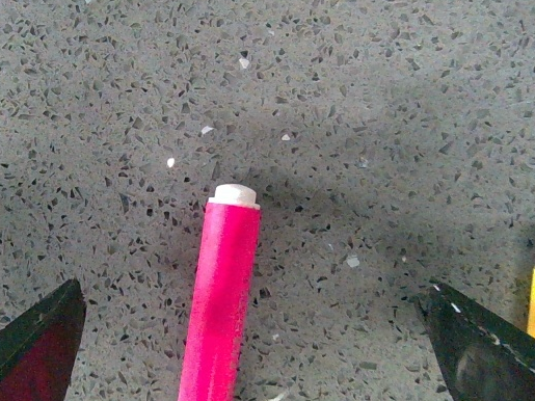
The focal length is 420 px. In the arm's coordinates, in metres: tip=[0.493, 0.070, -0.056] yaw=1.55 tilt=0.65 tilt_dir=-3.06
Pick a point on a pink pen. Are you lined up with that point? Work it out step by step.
Pink pen: pixel (231, 226)
Spot straight below the gripper: (246, 289)
Gap right in the picture ≈ -0.004 m
Gap up in the picture ≈ 0.017 m
Picture right, in the arm's axes = (cos(yaw), sin(yaw)) = (cos(1.55), sin(1.55)) = (0.021, 1.000)
Picture up, in the arm's axes = (-sin(yaw), cos(yaw)) = (-1.000, 0.021)
Move = gap right × picture right + gap up × picture up = -0.004 × (0.021, 1.000) + 0.017 × (-1.000, 0.021) = (-0.017, -0.004) m
New position = tip + move = (0.493, 0.070) + (-0.017, -0.004) = (0.476, 0.066) m
Length of the move = √((-0.017)² + (-0.004)²) = 0.017 m
Lined up (within 0.02 m)? 0.017 < 0.02, so yes
